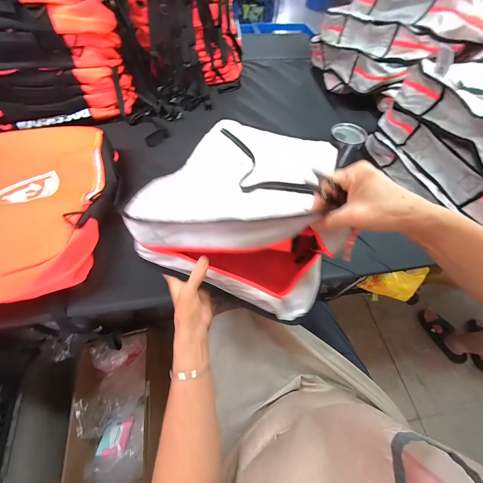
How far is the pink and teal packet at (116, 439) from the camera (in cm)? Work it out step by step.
Endpoints: (132, 416), (96, 456)
True size ~ 20.2 cm
Size in pixels = sqrt((132 - 96)**2 + (456 - 416)**2) = 54 px
Focal length ~ 210 px
Depth = focal length * true size / size in pixels = 210 * 20.2 / 54 = 78.6 cm
